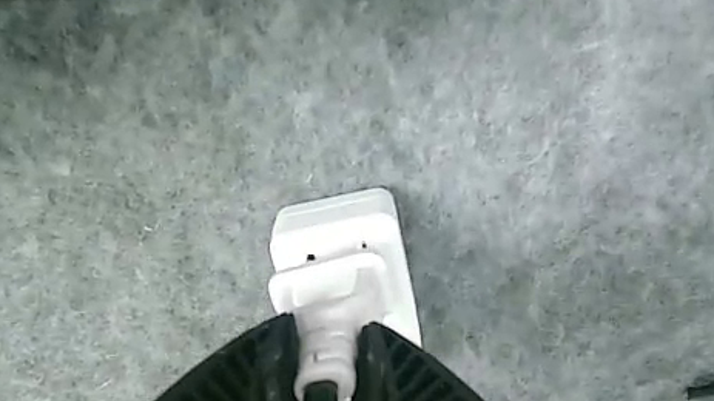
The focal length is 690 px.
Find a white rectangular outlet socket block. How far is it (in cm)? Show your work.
Location: (316, 236)
Edge pixels: (271, 290), (406, 264)
Size in pixels = √((406 - 271)² + (290 - 264)²) = 137 px
Actual size ≈ 3.1 cm
Depth = focal length × actual size / size in pixels = 690 × 3.1 / 137 = 15.6 cm
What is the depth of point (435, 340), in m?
0.19
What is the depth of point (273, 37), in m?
0.16
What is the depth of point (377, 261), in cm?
14.6
